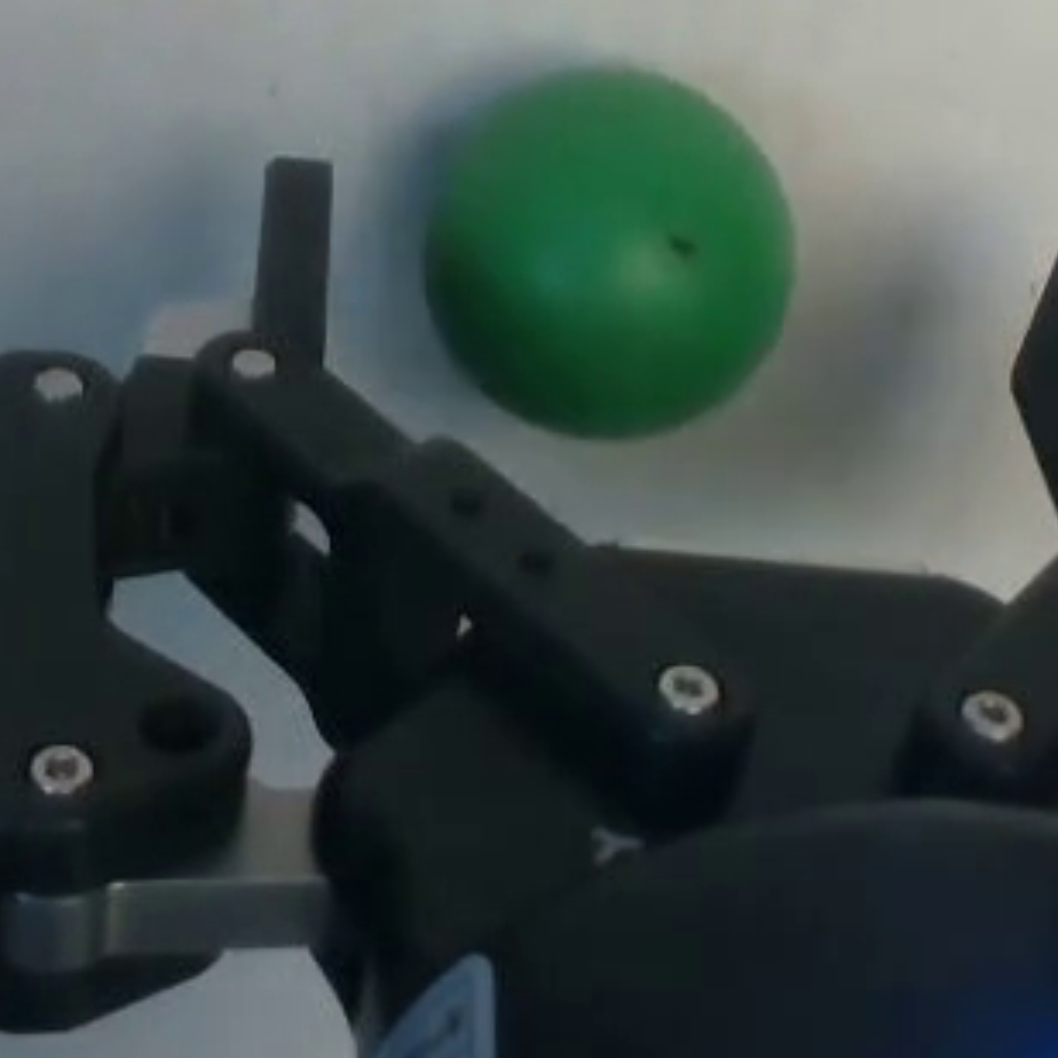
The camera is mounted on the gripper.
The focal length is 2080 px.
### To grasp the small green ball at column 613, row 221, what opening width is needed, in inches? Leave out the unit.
1.6

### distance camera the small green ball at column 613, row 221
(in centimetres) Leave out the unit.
22.7

